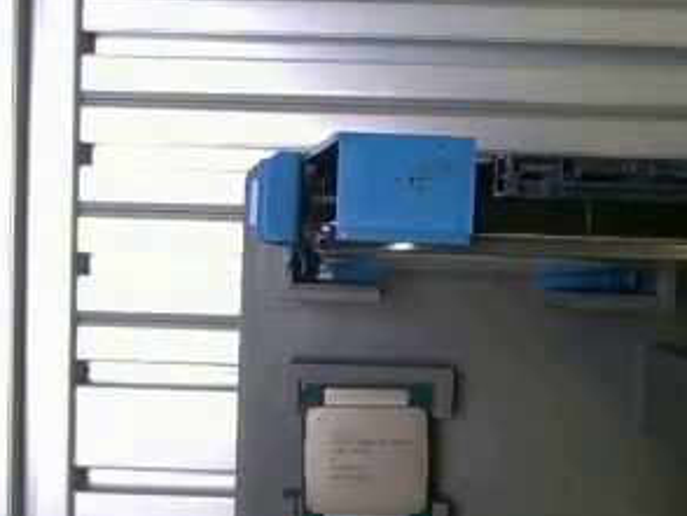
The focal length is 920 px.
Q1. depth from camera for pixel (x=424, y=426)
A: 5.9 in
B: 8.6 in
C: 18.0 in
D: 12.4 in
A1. D

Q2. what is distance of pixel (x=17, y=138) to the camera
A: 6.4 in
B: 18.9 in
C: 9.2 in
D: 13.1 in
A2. D

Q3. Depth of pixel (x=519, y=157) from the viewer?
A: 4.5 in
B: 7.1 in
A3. B

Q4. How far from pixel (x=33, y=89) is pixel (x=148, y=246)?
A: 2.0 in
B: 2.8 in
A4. B

